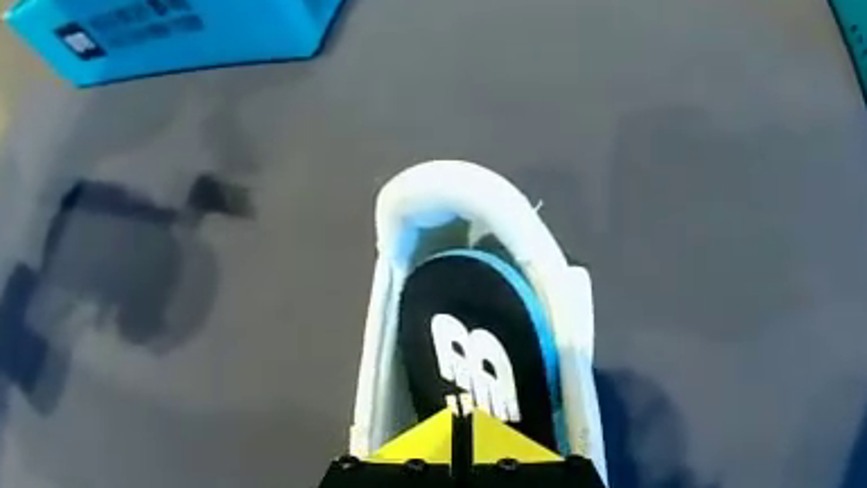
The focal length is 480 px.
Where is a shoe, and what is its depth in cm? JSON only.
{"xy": [482, 312], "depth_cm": 13.9}
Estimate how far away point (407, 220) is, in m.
0.138
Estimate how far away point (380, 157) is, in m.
0.281
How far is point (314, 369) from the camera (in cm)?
23.9
